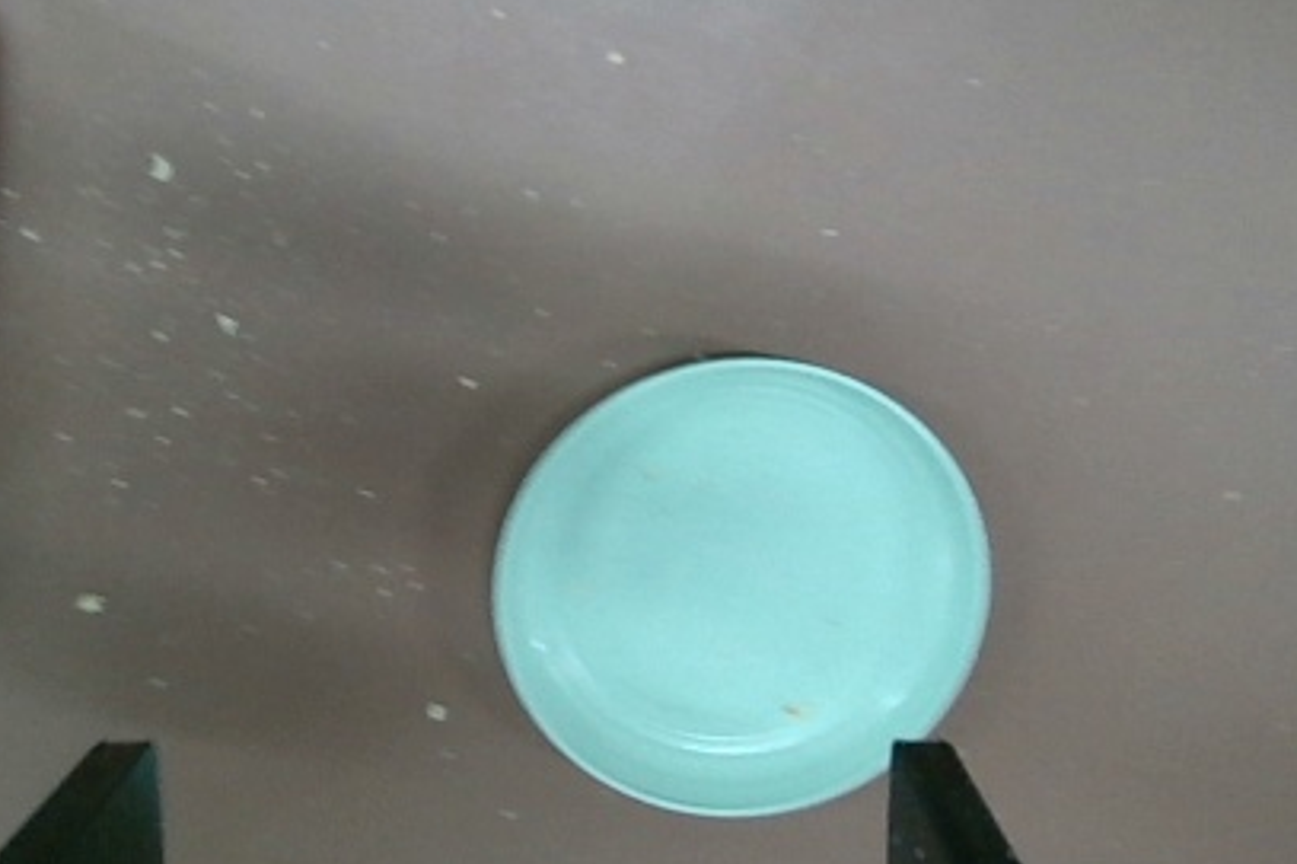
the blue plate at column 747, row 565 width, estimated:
202 millimeters
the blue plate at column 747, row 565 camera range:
519 millimeters
